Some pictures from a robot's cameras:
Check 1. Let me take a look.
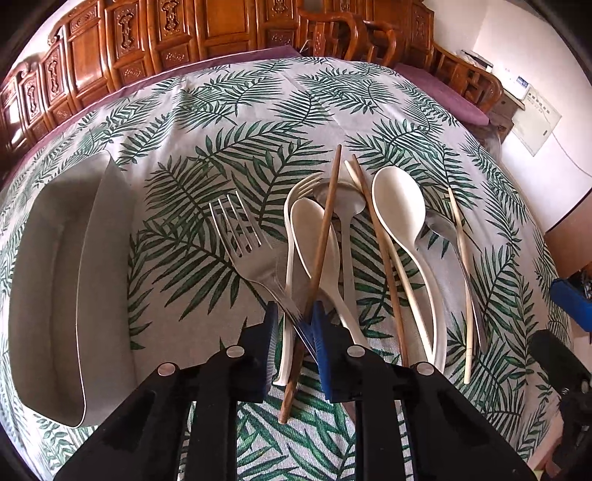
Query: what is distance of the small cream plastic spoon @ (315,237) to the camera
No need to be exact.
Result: 152 mm.
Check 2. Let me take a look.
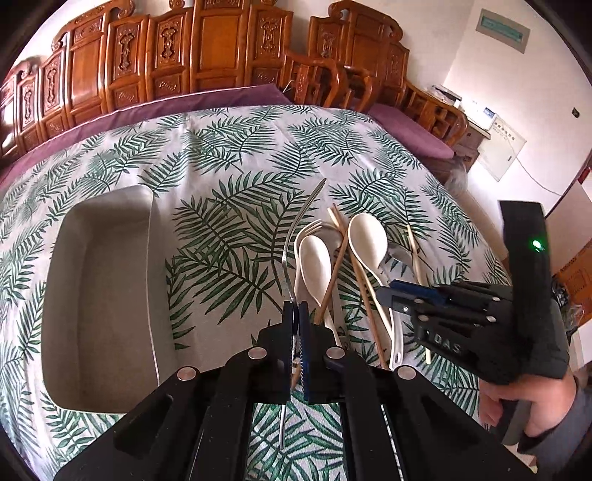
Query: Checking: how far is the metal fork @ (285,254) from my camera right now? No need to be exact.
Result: 236 mm.
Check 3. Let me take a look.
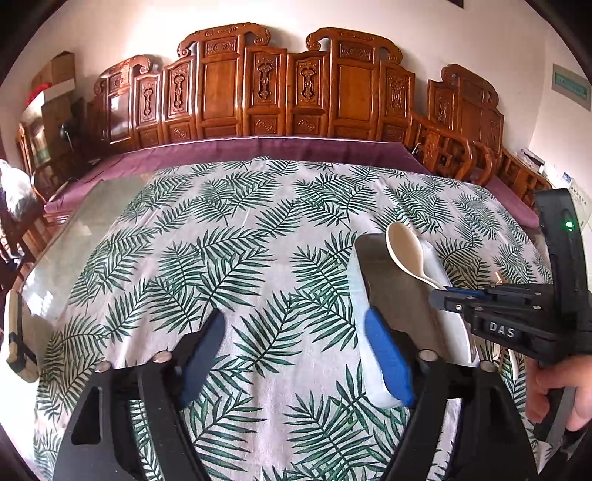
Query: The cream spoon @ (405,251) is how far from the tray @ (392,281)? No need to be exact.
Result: 87 mm.
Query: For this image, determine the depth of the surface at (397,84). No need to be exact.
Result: 894 mm.
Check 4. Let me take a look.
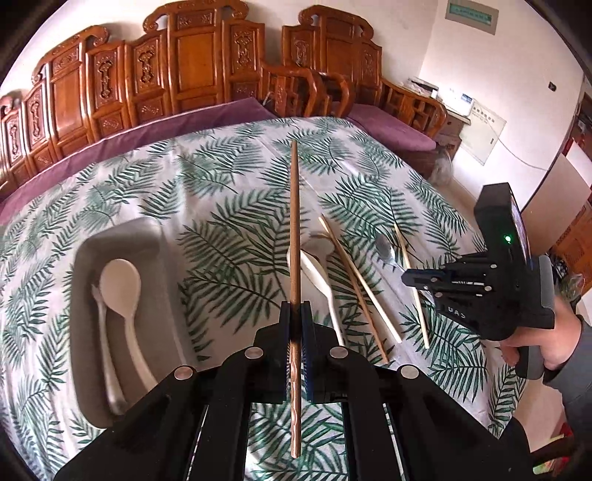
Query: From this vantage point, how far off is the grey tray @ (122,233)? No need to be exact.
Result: 208 mm.
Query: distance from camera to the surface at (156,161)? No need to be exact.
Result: 376 mm.
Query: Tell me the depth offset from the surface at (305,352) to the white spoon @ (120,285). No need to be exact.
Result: 107 mm.
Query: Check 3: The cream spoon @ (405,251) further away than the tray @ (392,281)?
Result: No.
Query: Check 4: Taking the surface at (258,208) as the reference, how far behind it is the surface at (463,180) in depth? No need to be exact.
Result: 1043 mm.
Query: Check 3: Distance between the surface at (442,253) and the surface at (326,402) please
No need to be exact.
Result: 314 mm.
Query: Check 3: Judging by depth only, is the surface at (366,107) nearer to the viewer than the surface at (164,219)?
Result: No.
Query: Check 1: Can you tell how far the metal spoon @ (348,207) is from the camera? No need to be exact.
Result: 176 mm.
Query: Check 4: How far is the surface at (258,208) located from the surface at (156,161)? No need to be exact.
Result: 269 mm.
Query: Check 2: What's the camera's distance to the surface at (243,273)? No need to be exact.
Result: 216 mm.
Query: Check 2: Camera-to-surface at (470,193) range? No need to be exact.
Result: 1348 mm.
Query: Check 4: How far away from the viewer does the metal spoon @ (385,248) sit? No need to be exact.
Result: 301 mm.
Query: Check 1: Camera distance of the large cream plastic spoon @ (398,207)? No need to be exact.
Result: 167 mm.
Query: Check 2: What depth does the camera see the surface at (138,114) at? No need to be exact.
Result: 624 mm.
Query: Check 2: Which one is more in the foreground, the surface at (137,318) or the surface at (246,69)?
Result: The surface at (137,318).
